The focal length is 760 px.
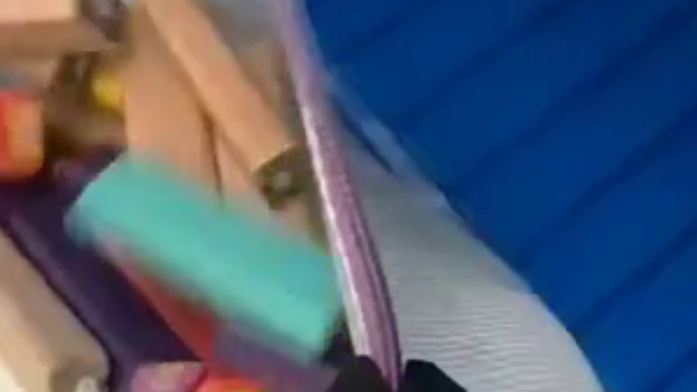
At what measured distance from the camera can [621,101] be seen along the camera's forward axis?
0.286 meters

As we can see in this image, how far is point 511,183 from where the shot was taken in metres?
0.279

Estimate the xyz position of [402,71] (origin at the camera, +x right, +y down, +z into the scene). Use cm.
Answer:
(2.0, -4.6, 29.0)

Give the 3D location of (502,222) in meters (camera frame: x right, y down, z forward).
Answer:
(0.055, 0.010, 0.275)

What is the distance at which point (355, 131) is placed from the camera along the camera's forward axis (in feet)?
0.943

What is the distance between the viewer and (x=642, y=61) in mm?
289

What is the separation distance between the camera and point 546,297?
0.882 feet

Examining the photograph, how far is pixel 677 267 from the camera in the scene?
272mm

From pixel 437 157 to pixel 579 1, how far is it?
0.268 feet

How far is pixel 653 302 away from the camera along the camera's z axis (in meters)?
0.269

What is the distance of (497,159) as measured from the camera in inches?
11.07

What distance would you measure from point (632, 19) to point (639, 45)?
10mm

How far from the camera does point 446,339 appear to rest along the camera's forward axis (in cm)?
26.3

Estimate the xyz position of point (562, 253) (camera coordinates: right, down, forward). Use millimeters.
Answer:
(77, 21, 273)

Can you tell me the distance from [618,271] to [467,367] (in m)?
0.065
